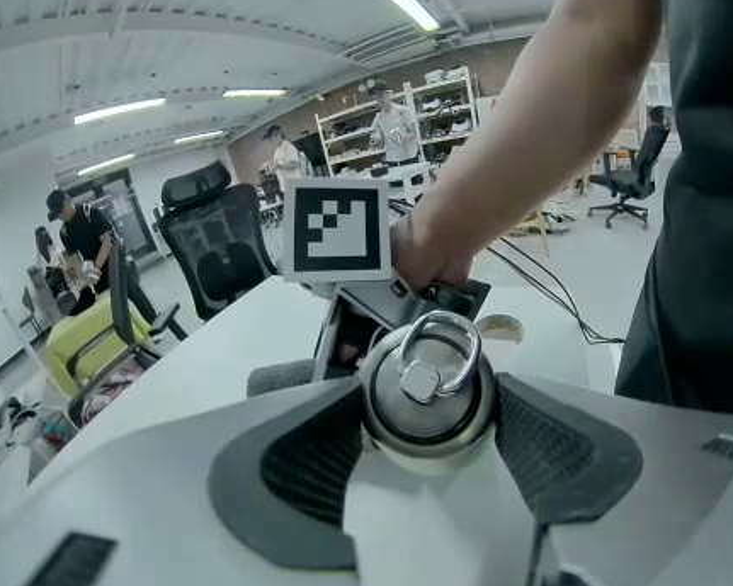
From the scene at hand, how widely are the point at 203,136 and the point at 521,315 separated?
692.6 cm

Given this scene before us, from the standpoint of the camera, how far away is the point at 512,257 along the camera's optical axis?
182.2 centimetres

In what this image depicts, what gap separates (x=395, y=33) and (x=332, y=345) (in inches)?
178.04

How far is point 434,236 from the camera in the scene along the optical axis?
6.84 inches

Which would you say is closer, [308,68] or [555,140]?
[555,140]

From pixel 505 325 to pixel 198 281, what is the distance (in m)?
1.401

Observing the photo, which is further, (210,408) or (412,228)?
(210,408)

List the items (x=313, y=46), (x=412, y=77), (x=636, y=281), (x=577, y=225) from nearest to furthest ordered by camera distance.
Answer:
1. (x=636, y=281)
2. (x=577, y=225)
3. (x=313, y=46)
4. (x=412, y=77)

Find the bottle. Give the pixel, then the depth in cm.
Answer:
(427, 391), 9.3 cm

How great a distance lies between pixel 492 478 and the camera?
15.4 cm

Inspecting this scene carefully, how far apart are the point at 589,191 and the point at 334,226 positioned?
389.5 cm

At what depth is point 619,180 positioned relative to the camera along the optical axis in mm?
1483

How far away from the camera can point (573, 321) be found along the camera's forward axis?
232mm

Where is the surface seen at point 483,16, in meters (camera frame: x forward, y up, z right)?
(2.209, 4.090, 1.514)

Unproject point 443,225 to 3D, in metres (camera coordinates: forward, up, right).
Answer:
(0.175, 0.049, 0.054)

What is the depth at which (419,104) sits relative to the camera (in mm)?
3394

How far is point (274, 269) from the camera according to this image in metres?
1.334

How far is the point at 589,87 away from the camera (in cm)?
9.3
